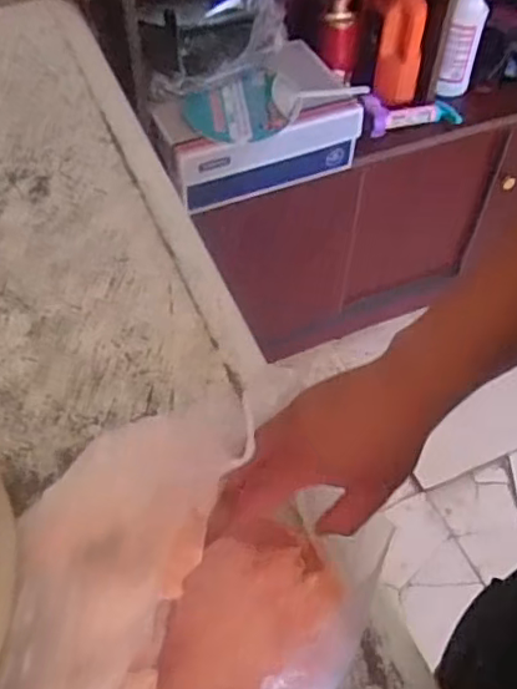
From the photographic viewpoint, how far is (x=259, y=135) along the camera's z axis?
3.650ft

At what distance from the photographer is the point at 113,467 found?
0.46m

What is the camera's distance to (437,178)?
4.705 feet

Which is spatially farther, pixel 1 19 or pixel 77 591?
pixel 1 19

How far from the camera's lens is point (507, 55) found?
4.468 feet

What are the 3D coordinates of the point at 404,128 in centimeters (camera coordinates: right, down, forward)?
(27.3, -40.3, 132.0)

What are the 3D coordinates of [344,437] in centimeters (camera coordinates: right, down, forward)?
(5.5, 6.0, 44.4)

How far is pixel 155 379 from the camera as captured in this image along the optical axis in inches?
24.92

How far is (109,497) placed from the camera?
45.1 centimetres

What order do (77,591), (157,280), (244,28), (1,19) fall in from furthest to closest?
(244,28) → (1,19) → (157,280) → (77,591)

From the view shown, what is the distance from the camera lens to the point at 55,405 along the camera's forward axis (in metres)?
0.62

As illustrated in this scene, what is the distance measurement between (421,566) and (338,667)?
105.1 cm

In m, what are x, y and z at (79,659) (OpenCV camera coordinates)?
(-0.103, 0.181, 0.400)

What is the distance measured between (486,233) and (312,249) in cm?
48.0

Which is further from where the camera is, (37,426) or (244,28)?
(244,28)

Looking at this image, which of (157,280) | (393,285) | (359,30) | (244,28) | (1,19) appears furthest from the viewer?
(393,285)

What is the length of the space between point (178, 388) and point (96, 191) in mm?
267

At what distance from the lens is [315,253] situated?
1.49 metres

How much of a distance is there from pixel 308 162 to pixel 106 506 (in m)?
0.88

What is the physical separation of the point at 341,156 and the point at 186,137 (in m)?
0.29

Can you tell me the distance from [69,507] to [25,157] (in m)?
0.49

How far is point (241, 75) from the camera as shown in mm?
1205
